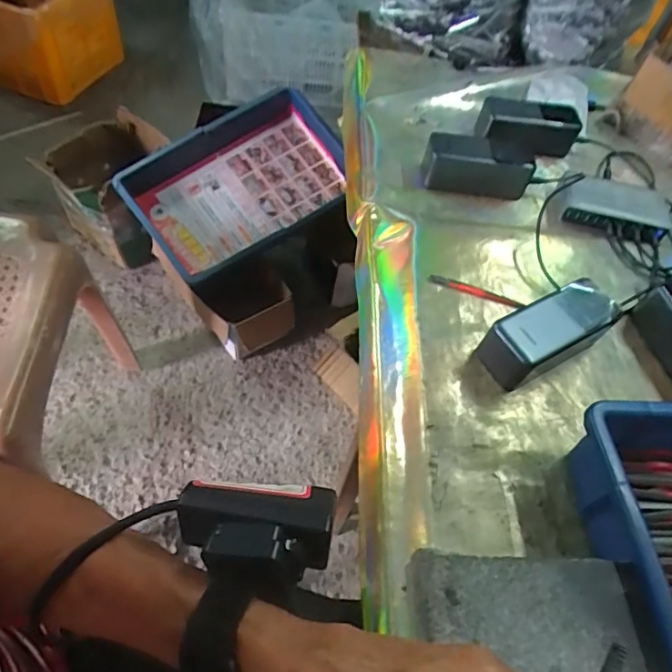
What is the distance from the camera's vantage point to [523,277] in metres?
0.558

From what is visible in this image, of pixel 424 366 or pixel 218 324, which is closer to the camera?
pixel 424 366

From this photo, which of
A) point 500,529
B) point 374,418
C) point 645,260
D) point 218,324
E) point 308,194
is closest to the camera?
point 500,529

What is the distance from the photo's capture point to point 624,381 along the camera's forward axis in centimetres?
49.9

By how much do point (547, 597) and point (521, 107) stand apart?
584mm

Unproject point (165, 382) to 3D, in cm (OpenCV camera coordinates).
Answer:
(-33.7, 9.2, 101.6)

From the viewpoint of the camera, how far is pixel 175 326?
1.088m

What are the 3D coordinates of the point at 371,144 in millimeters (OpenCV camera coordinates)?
(47, -249, 669)

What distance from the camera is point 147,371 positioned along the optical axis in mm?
1018

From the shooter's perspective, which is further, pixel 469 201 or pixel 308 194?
pixel 308 194

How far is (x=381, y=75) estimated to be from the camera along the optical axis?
2.524 ft

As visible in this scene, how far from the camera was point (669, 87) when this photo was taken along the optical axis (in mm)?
686

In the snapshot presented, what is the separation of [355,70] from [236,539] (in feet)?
2.451

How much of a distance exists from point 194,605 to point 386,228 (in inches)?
18.27

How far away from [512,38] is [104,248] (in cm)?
88.4

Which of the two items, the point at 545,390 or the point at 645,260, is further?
the point at 645,260

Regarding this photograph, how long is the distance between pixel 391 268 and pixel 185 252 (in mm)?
589

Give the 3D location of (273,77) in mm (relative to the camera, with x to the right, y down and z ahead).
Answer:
(-162, -670, 1337)

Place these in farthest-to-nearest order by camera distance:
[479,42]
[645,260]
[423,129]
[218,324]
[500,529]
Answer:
[218,324]
[479,42]
[423,129]
[645,260]
[500,529]

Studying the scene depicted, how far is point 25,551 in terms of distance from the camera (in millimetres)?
238

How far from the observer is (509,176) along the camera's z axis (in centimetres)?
63.0

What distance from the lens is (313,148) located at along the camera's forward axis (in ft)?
3.573

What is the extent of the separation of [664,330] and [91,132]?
111.5 centimetres
